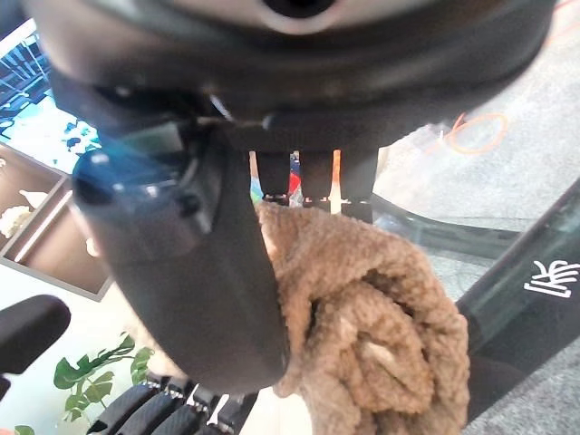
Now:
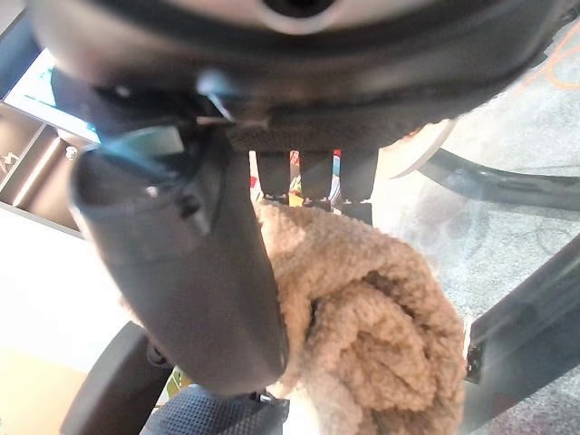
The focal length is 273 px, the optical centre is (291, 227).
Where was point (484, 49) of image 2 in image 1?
on the gripper
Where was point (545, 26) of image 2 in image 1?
moved
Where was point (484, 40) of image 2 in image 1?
on the gripper
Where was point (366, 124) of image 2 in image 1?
on the gripper
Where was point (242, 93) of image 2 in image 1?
on the gripper
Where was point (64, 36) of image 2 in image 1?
on the gripper
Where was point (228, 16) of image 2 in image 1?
on the gripper
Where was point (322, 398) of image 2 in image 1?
moved
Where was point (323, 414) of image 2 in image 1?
moved
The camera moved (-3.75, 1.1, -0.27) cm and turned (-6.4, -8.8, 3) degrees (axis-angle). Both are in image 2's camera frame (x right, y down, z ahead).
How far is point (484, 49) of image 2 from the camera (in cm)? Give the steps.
Same point in image 1: it moves with the camera, so can't triangulate
Depth by eye ≈ 4.4 cm
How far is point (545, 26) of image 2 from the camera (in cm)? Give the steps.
Same point in image 1: it moved, so can't triangulate
Depth by eye ≈ 4.4 cm
